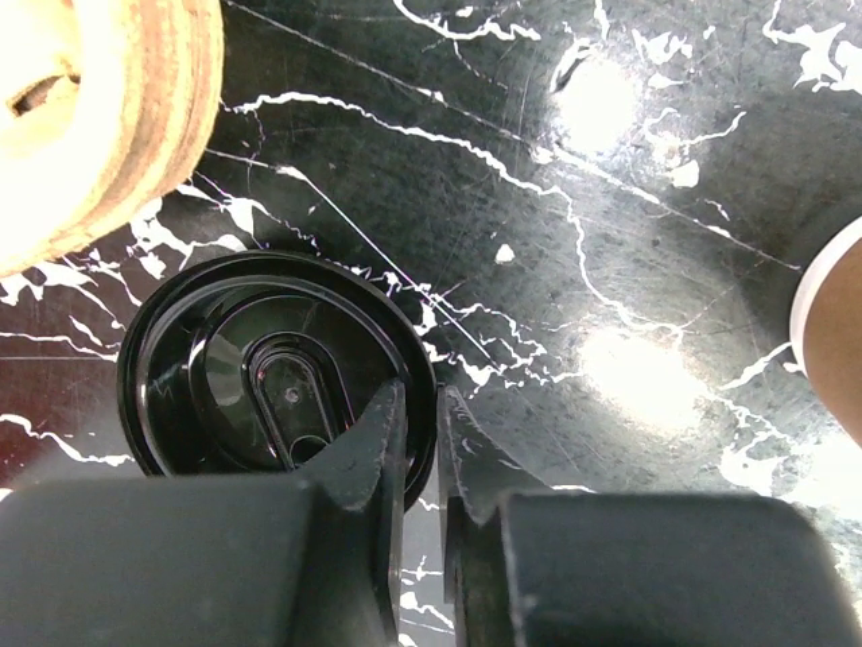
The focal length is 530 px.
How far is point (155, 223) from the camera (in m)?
0.151
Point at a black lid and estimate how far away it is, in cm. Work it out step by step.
Position in the image: (259, 353)
Endpoints: (121, 351), (434, 390)
Span in the image = √((434 - 121)² + (390 - 351)²) = 315 px
True span ≈ 8.9 cm
Depth = focal length · true span / span in the image = 530 · 8.9 / 315 = 15.0 cm
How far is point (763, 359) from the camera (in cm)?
14.5
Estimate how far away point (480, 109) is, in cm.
13.0
